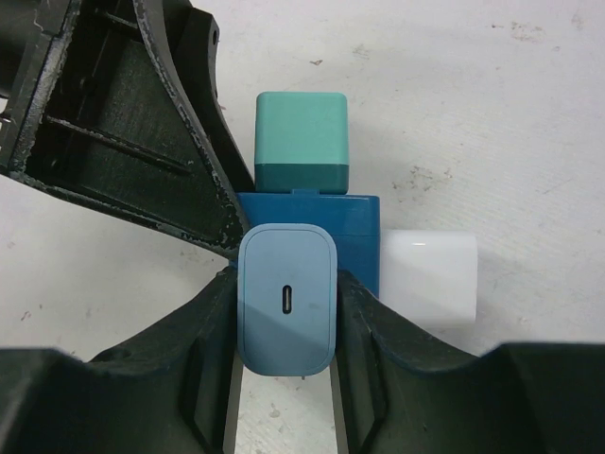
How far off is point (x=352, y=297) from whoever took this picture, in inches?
4.4 in.
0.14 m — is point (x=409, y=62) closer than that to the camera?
No.
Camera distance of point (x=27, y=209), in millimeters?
The depth is 387 mm.
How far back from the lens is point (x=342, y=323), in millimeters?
Its depth is about 112 mm.
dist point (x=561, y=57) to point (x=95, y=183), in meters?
It's about 0.304 m.
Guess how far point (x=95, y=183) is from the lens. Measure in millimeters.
Its depth is about 146 mm.
